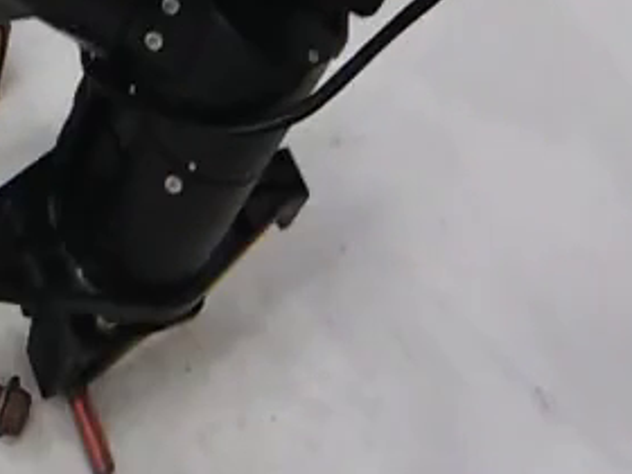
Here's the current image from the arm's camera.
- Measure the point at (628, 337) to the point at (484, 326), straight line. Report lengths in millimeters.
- 66 millimeters
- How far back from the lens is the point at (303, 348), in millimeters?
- 445 millimeters
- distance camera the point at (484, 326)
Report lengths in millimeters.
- 479 millimeters
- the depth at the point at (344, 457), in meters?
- 0.423 meters
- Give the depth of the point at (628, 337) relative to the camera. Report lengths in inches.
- 19.7 inches
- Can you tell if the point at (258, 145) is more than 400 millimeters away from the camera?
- No
